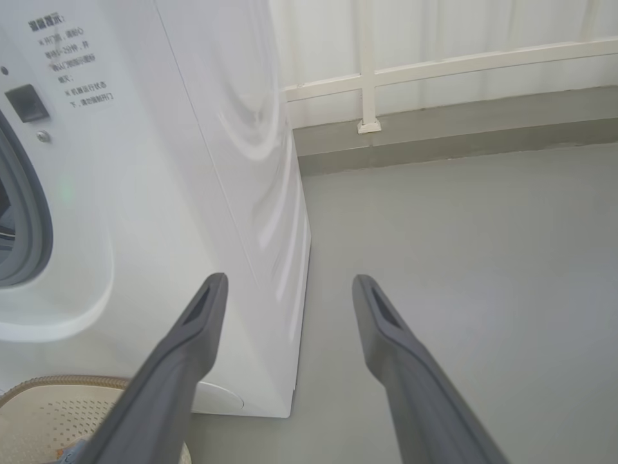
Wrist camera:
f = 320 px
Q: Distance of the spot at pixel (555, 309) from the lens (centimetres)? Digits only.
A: 51.6
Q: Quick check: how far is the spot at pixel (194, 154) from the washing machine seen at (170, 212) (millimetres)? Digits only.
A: 44
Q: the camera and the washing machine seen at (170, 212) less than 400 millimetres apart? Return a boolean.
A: True
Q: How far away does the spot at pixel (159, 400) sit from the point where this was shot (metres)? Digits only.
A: 0.059
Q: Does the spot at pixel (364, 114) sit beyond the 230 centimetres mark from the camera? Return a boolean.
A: False
